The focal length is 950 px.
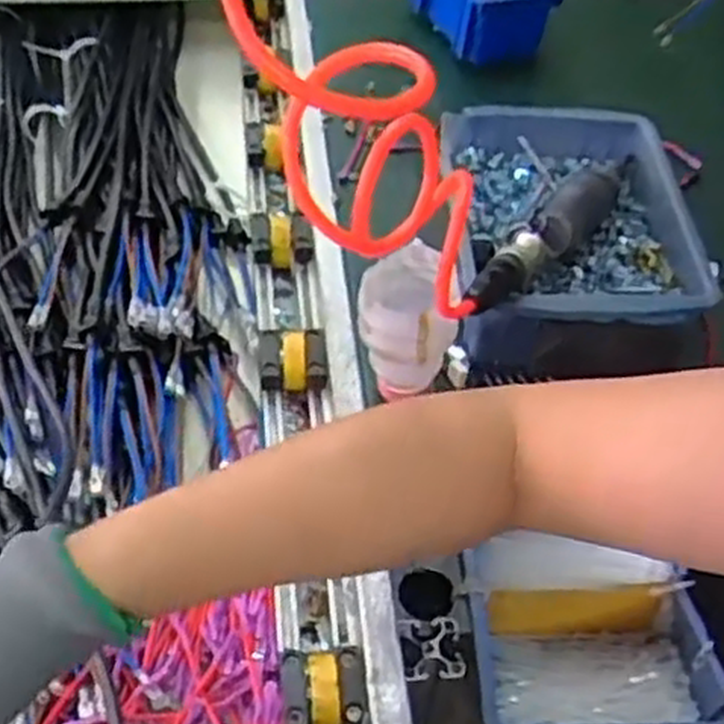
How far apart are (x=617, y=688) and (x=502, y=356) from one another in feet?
0.84

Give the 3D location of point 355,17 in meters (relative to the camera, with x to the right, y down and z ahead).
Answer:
(-0.007, -0.361, 1.033)

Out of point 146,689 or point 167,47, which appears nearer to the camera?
point 146,689

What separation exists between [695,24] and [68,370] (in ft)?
2.53

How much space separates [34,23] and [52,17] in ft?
0.09

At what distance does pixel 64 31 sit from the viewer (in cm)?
113.1

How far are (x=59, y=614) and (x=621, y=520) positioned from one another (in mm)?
218

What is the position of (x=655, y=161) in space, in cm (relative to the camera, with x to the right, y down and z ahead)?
(25.1, -17.0, 82.5)

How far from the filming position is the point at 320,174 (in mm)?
883

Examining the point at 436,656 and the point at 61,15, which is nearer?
the point at 436,656

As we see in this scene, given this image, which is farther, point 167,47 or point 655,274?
point 167,47

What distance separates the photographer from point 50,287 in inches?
32.96

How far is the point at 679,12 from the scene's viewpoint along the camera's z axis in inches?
42.52

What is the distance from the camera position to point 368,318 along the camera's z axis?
62.7cm

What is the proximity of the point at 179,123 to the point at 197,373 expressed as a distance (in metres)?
0.38

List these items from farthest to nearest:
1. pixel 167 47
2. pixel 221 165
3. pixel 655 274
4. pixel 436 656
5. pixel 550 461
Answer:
pixel 167 47
pixel 221 165
pixel 655 274
pixel 436 656
pixel 550 461

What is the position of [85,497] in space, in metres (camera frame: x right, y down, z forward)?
(-0.206, 0.102, 0.702)

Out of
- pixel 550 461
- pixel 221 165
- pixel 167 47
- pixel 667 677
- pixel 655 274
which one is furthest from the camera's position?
pixel 167 47

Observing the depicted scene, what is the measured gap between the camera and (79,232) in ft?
3.00

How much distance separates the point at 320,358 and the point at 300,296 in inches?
4.57

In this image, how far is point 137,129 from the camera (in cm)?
102.8

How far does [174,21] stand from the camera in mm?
1176

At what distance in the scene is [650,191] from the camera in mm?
811
